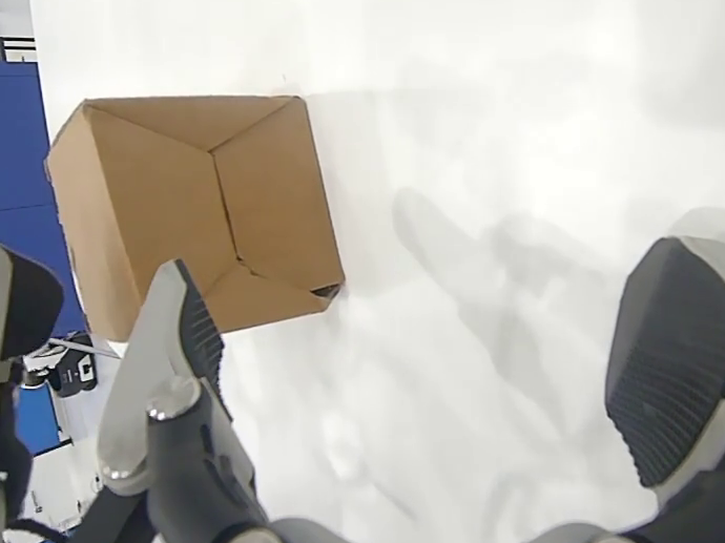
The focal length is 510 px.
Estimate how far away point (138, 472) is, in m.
0.075
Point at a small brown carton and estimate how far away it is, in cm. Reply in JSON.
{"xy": [203, 207], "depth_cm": 16.8}
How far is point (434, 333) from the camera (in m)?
0.179
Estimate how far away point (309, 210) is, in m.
0.197
